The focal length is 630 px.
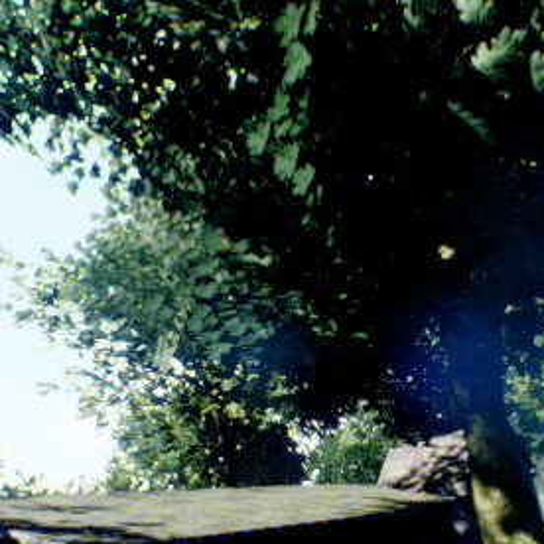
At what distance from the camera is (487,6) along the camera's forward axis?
7391 millimetres

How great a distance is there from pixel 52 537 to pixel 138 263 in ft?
27.9

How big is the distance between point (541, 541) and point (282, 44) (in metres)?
13.5

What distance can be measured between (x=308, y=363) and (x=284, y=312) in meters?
4.19

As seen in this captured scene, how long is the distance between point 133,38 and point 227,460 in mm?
28487

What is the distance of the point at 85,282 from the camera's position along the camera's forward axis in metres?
19.0

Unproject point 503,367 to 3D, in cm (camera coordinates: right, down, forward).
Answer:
(1019, 426, 2625)

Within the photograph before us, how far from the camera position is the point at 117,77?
14.8m

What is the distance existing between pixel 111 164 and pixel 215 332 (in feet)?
17.4

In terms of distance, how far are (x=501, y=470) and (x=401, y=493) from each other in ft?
42.4

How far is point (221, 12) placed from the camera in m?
11.0

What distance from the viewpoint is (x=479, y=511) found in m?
16.2

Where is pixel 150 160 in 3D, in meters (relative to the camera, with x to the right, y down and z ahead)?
(-2.65, -2.39, 15.42)

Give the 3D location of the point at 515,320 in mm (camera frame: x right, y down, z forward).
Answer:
(11070, 2279, 27351)

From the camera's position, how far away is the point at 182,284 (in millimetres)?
16875

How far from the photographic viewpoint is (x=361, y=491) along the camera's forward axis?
27225mm

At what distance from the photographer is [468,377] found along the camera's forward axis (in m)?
17.2

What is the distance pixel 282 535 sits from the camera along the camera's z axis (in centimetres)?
1765
